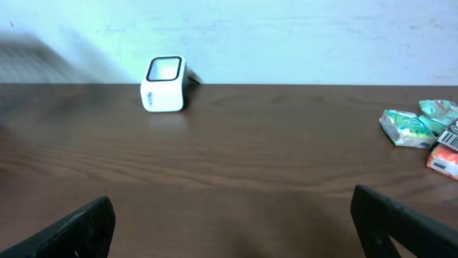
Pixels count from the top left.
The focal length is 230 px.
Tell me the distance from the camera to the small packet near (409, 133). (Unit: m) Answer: 0.358
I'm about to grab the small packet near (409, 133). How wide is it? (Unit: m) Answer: 0.081
